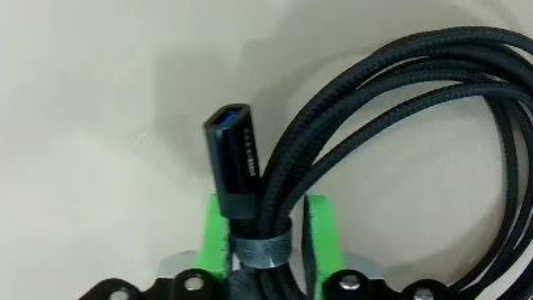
[request] Give your best guess for how wide the plug is. Report lengths in cm.
[reply] 1.2
[request] Give me the range from the camera to the plug. Report lengths in cm.
[reply] 11.8
